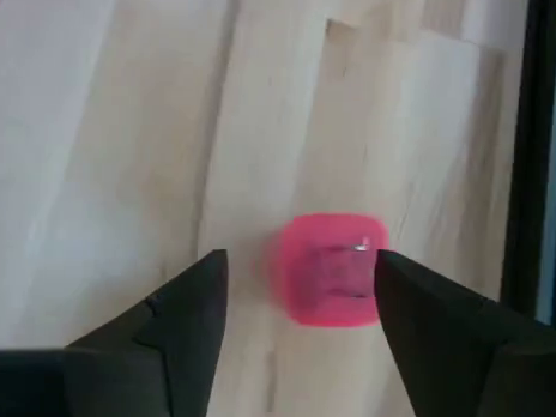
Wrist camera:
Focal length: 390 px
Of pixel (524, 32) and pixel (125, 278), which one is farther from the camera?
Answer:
pixel (524, 32)
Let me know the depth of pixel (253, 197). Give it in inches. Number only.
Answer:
6.1
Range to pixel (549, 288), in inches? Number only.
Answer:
6.0
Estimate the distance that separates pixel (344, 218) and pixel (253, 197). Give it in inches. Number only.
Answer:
1.4
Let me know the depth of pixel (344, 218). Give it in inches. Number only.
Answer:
5.9
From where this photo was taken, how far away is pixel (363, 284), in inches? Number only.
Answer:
5.4
